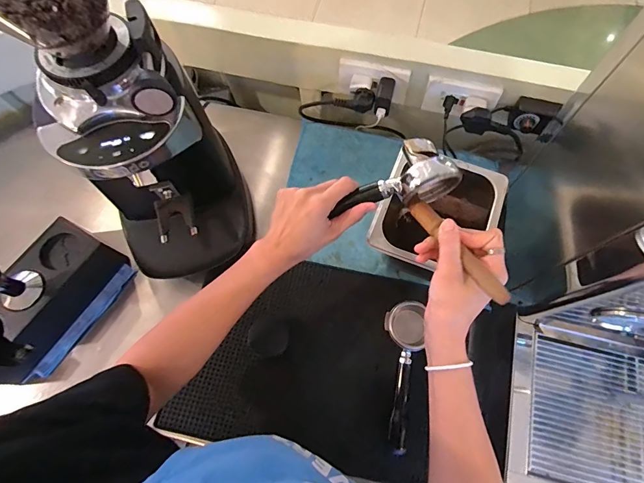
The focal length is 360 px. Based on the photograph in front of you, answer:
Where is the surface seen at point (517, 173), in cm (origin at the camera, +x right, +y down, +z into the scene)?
(36.0, -12.4, 64.1)

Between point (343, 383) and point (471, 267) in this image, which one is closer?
point (471, 267)

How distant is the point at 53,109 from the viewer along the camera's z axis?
0.444 meters

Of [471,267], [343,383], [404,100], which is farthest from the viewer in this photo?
[404,100]

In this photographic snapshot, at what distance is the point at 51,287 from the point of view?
551mm

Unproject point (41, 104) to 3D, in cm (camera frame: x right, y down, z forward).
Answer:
(-32.5, -16.0, 44.2)

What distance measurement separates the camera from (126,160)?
1.377 ft

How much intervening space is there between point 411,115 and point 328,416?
1.907 feet

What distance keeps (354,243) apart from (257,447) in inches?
14.62

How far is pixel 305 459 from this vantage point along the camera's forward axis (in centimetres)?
35.7

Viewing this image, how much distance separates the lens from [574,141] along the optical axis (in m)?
0.597

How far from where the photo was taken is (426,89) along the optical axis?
60.0 cm

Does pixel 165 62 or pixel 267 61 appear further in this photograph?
pixel 267 61

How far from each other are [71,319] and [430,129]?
73.1cm

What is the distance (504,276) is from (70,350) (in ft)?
2.100

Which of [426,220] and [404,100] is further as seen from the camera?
[404,100]

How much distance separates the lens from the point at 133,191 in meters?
0.561

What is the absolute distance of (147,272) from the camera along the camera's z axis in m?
0.570

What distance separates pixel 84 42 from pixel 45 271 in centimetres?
34.2

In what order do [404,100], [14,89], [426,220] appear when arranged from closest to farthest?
[426,220], [404,100], [14,89]

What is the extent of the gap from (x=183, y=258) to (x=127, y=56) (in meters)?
0.284

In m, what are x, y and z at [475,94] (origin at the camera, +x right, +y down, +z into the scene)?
(0.254, -0.241, 0.580)

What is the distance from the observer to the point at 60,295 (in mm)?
555
